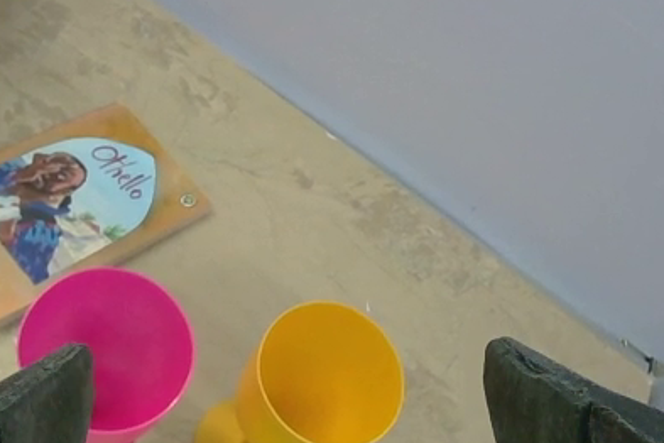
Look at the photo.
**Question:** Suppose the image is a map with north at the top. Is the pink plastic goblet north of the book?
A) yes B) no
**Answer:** B)

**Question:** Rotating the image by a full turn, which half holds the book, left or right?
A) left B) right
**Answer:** A)

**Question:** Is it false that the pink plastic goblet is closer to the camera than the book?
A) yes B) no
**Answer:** B)

